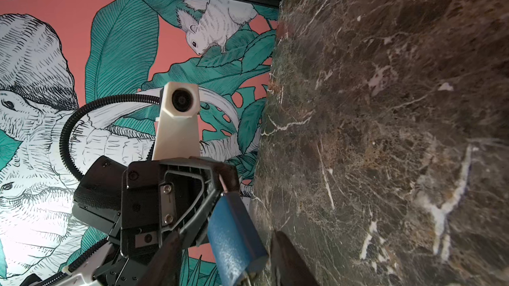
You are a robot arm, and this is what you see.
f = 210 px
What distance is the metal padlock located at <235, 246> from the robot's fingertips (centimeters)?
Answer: 0.8 centimeters.
